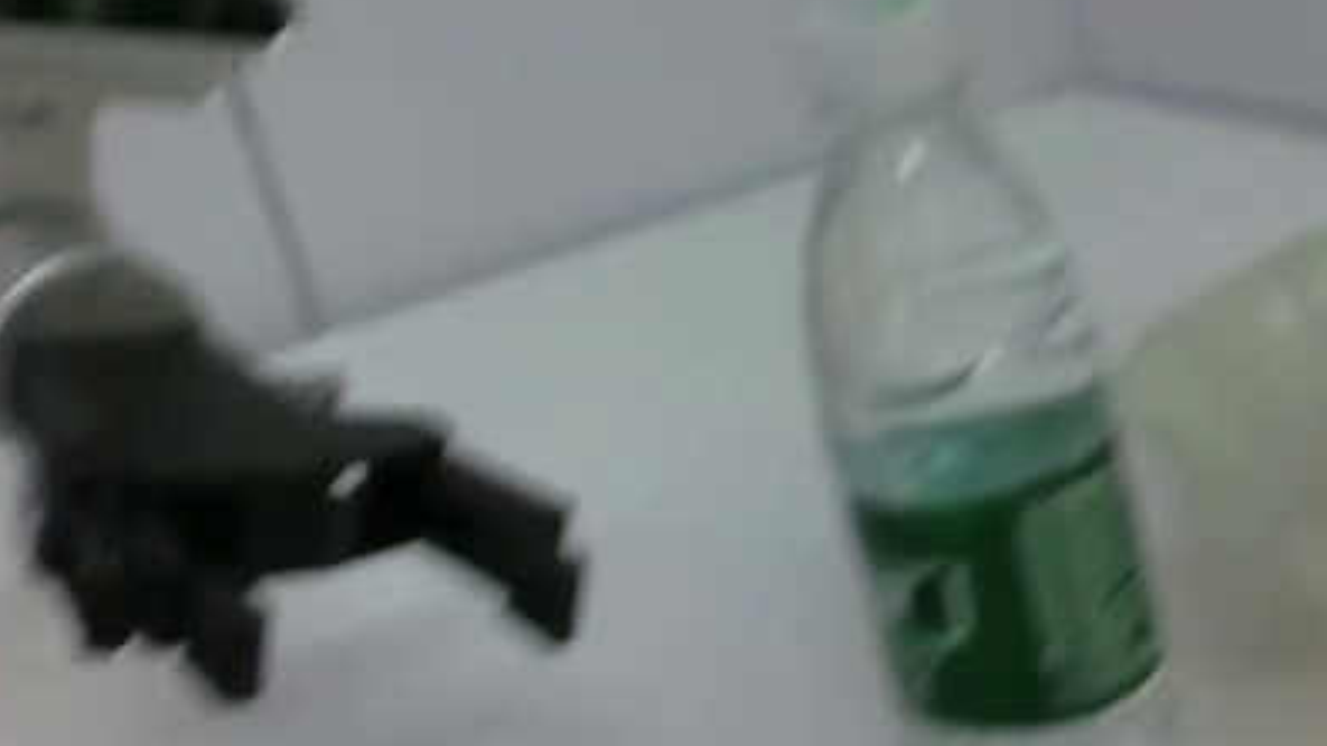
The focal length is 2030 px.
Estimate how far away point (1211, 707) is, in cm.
46.3
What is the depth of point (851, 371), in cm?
40.3
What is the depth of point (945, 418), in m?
0.397
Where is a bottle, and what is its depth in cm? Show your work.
Pixel: (982, 482)
Endpoints: (827, 452), (1107, 382)
Apparent size = √((1107 - 827)² + (452 - 382)²) = 289 px
Actual size ≈ 5.8 cm
Distance = focal length × actual size / apparent size = 2030 × 5.8 / 289 = 40.7 cm
